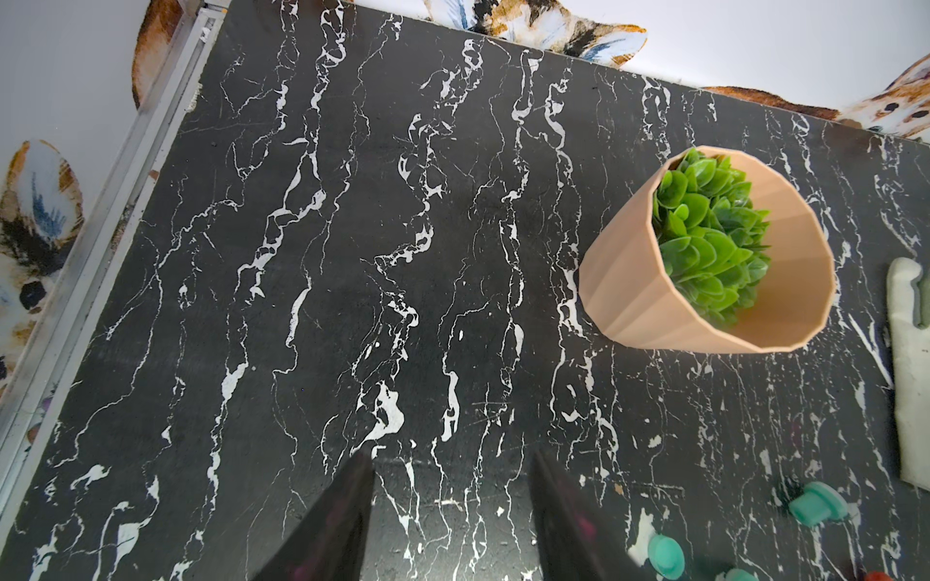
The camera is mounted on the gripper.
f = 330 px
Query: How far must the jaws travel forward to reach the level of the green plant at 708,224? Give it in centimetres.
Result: Roughly 13.5 centimetres.
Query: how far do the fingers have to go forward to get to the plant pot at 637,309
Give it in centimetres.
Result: Roughly 13.3 centimetres.
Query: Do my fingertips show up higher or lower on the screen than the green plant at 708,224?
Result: Lower.
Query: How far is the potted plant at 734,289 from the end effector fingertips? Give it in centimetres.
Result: Roughly 22.2 centimetres.
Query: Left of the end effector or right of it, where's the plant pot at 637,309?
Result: Right.
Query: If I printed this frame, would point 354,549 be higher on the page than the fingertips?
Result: No.
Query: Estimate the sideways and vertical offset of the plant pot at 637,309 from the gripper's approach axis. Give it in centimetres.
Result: Right by 12.8 centimetres, then down by 3.0 centimetres.
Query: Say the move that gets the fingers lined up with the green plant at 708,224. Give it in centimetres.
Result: Right by 15.9 centimetres, then up by 2.7 centimetres.
